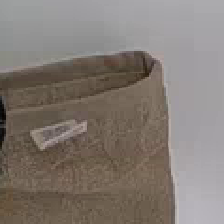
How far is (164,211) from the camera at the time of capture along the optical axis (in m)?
0.310

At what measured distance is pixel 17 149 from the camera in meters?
0.233

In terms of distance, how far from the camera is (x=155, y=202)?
0.304 meters

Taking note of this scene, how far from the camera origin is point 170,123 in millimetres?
324

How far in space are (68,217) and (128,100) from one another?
92 mm

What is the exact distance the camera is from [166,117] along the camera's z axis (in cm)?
27.8

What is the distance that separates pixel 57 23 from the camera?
261mm

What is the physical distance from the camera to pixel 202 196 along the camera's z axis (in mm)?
359

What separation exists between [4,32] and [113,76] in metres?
0.071

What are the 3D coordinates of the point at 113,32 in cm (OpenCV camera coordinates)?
(0.2, -5.4, 28.3)

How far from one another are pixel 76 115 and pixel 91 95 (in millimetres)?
29

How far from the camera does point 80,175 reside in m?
0.256

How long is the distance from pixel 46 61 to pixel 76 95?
2.8 centimetres

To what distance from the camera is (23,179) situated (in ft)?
0.791

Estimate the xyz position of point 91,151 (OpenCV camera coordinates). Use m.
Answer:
(-0.012, 0.025, 0.253)

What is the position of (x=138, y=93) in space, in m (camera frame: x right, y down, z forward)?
(0.017, -0.012, 0.253)

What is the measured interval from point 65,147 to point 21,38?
0.071 metres
